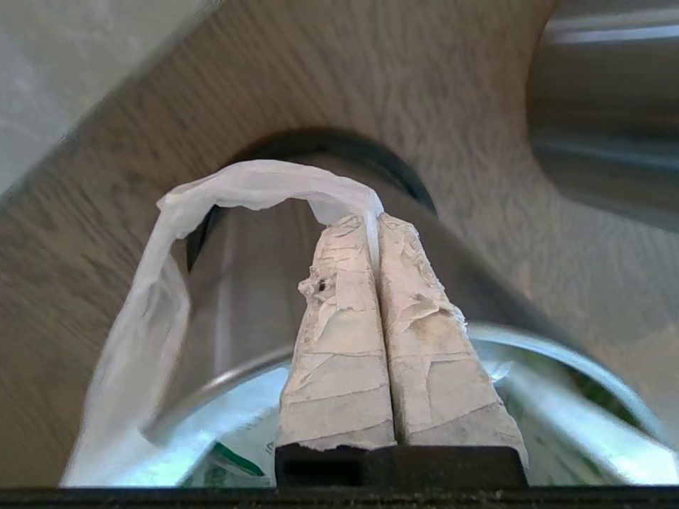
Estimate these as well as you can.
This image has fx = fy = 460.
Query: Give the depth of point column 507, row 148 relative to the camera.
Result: Approx. 43.9 cm.
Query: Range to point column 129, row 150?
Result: Approx. 37.5 cm.
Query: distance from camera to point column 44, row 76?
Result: Approx. 34.7 cm.
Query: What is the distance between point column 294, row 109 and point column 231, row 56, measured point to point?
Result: Approx. 6.5 cm.
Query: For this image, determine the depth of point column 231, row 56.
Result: Approx. 36.7 cm.
